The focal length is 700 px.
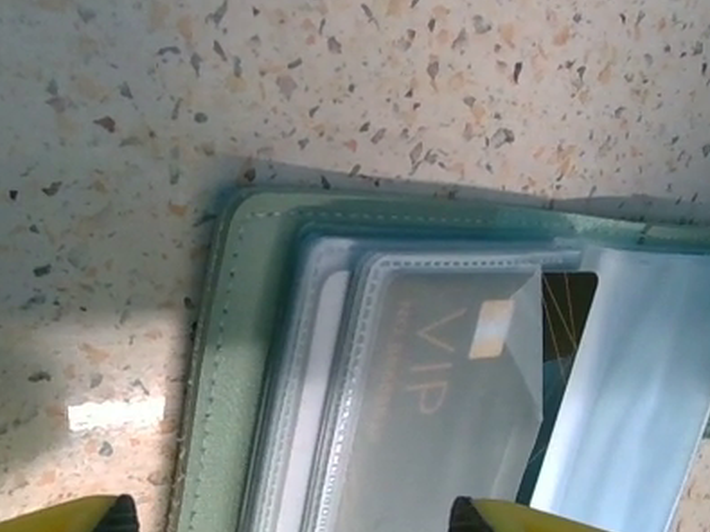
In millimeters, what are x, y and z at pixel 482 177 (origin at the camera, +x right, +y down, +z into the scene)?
(24, -17, 134)

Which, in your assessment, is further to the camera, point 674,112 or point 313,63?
point 674,112

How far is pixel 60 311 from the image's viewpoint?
94 mm

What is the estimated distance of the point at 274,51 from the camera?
101 mm

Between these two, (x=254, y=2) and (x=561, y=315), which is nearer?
(x=254, y=2)

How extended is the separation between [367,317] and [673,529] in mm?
183

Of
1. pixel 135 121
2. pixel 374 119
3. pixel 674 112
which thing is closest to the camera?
pixel 135 121

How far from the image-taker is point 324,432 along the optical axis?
113mm

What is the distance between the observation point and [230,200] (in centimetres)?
10.4

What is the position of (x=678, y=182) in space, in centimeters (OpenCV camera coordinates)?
(7.6, -2.0, 17.4)

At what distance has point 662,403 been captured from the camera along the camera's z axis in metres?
0.177

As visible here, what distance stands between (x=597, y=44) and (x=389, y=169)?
0.176 ft

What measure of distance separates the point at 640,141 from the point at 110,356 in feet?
0.401

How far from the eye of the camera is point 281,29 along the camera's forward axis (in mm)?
101

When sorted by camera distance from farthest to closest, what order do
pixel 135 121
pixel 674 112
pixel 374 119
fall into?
pixel 674 112, pixel 374 119, pixel 135 121

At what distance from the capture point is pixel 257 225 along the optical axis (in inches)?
4.03

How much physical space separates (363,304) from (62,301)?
44mm

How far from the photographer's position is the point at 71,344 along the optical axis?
0.316ft

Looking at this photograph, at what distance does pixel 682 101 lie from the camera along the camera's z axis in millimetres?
164

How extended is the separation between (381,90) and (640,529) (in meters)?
0.150

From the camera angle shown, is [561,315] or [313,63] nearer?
[313,63]

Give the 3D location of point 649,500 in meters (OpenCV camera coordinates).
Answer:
(0.079, 0.063, 0.195)

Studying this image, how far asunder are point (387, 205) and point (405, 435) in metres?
0.040
